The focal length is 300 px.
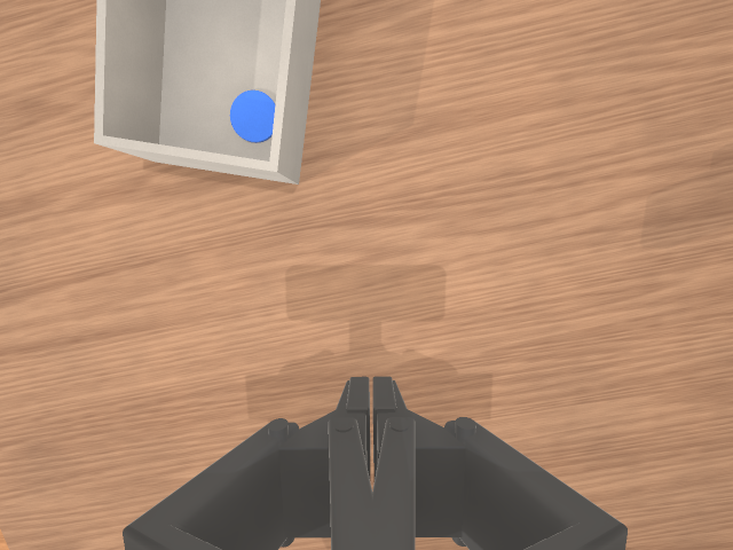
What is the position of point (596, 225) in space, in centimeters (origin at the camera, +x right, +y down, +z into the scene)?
(12.6, -2.7, 16.7)

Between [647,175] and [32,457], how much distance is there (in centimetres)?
41.0

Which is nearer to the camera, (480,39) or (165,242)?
(480,39)

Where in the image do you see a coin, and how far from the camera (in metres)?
[253,116], 0.160 metres

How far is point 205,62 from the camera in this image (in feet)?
0.52

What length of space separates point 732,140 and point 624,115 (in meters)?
0.06

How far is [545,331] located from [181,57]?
24.9 cm

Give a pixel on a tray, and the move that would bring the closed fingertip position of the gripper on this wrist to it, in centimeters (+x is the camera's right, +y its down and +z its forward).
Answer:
(198,80), offset (-9.0, -14.7, 6.3)

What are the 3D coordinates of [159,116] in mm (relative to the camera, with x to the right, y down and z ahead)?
(-111, -85, 163)

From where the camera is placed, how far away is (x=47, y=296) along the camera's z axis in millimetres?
184

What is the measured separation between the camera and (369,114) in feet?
0.53

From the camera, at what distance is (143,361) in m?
0.19

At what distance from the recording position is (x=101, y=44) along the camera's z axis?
12.7cm

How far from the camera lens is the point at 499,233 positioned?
17.0 cm

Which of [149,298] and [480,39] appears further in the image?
[149,298]

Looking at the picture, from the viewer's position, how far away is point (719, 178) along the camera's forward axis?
6.37 inches

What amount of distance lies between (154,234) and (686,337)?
31.2cm

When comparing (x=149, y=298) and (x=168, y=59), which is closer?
(x=168, y=59)

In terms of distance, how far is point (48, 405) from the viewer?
0.19m
